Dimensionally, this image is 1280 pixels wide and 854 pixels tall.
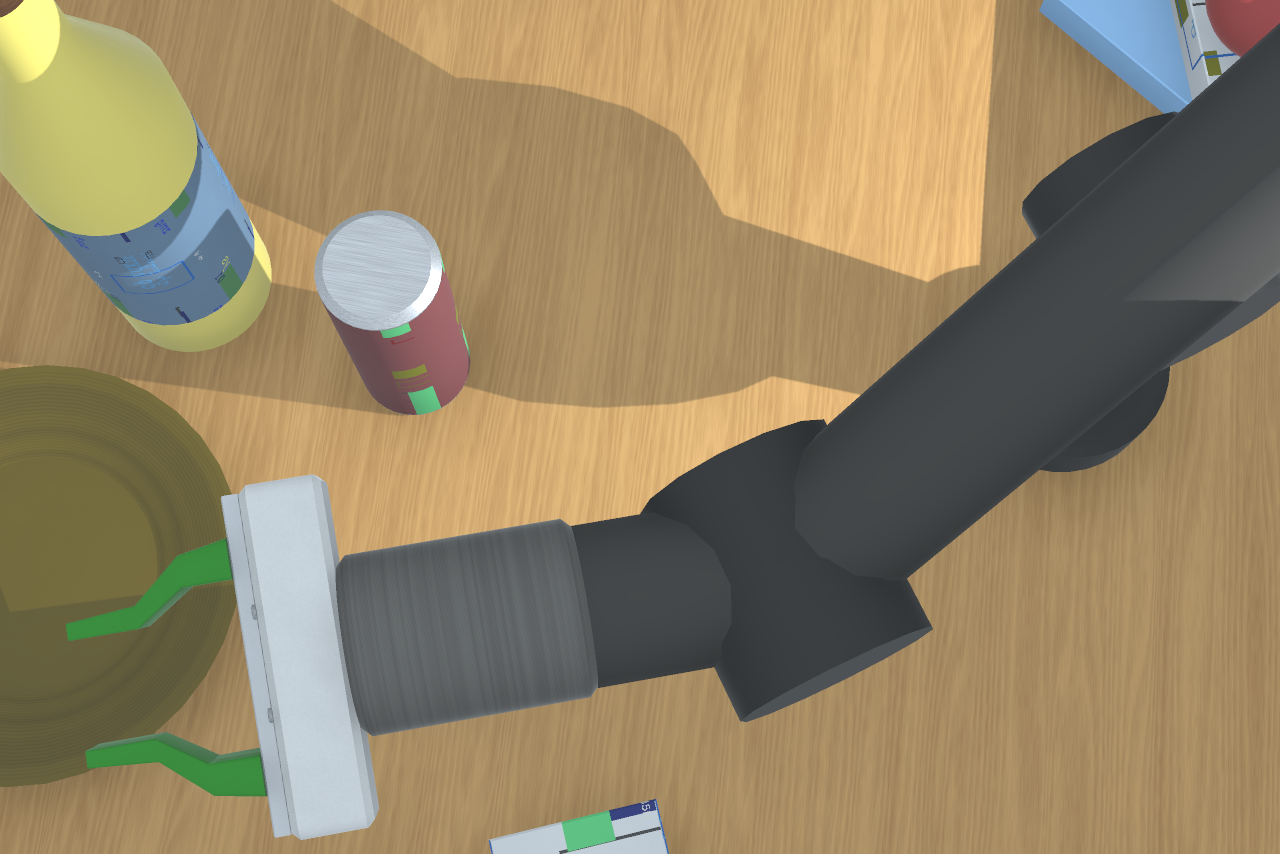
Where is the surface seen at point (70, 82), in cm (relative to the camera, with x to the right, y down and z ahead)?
(-20.7, -12.5, 63.2)

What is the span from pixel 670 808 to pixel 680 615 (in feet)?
0.825

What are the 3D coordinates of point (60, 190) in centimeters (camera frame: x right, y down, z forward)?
(-22.2, -9.0, 66.6)

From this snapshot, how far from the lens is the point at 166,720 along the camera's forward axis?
30.83 inches

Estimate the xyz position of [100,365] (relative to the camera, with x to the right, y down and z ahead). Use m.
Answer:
(-0.263, -0.030, 0.847)

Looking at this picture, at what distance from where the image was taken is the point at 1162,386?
80.9 cm

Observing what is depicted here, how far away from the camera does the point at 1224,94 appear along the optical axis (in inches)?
19.87

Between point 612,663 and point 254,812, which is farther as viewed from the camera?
point 254,812

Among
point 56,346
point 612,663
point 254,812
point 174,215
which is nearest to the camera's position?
point 612,663

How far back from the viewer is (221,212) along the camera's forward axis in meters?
0.759

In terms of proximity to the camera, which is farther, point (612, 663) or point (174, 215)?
point (174, 215)

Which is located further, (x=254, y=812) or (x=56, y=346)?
(x=56, y=346)

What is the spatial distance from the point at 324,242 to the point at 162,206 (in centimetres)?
6.6

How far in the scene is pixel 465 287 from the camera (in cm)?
85.8

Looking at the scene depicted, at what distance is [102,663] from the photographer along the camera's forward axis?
804mm

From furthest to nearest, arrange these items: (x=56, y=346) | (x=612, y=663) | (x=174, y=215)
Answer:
(x=56, y=346) > (x=174, y=215) > (x=612, y=663)

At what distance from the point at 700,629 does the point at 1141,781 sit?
12.71 inches

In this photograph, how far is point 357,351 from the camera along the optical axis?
29.68 inches

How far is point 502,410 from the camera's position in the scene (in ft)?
2.759

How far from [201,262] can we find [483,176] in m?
0.167

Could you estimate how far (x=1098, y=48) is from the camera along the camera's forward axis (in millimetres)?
883

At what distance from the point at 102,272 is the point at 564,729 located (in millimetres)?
289

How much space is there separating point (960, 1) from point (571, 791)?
44.7 centimetres
